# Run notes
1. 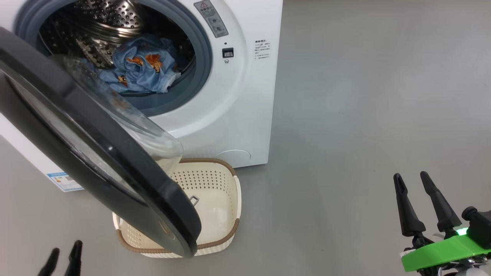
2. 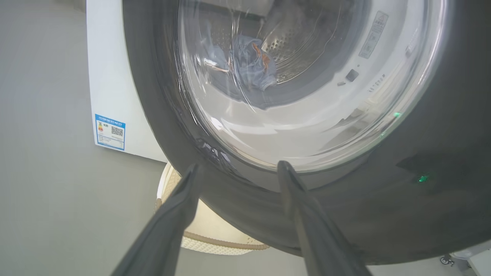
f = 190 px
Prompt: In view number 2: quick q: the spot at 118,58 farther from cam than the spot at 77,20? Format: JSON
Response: {"result": false}

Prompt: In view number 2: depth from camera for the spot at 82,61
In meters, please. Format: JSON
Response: {"result_m": 0.701}

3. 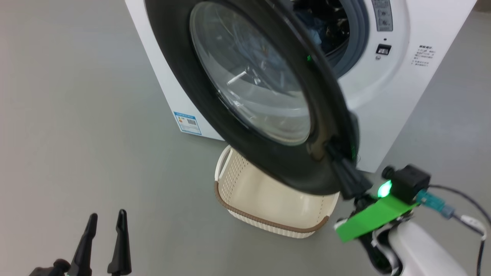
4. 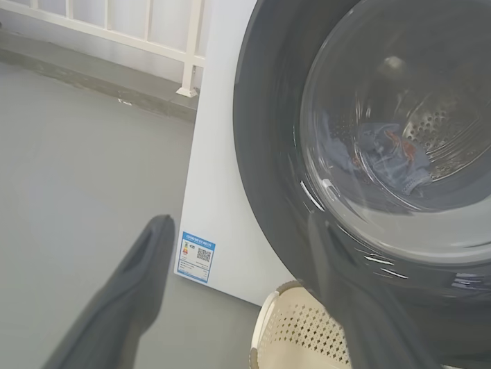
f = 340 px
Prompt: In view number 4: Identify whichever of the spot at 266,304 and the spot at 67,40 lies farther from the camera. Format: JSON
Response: {"result": "spot at 67,40"}

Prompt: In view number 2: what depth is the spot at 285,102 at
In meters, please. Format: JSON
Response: {"result_m": 0.463}

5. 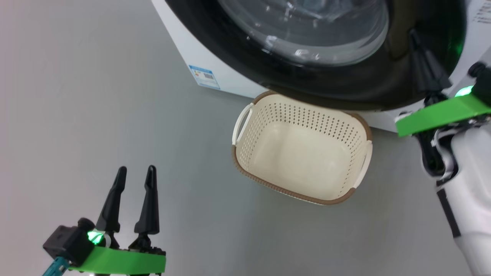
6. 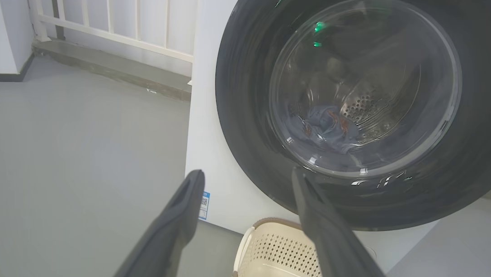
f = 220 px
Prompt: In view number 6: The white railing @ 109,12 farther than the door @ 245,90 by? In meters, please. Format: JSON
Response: {"result_m": 0.907}

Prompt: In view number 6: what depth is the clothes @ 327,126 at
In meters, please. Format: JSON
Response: {"result_m": 0.495}

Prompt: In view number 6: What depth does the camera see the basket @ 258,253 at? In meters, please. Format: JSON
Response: {"result_m": 0.575}

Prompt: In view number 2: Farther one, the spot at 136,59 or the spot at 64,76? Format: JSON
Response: {"result": "spot at 64,76"}

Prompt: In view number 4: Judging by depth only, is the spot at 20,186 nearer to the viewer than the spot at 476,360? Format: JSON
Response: {"result": false}

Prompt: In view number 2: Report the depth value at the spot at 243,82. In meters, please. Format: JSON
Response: {"result_m": 0.465}

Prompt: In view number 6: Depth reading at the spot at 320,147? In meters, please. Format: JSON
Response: {"result_m": 0.499}

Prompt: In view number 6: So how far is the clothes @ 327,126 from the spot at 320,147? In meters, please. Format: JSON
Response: {"result_m": 0.050}

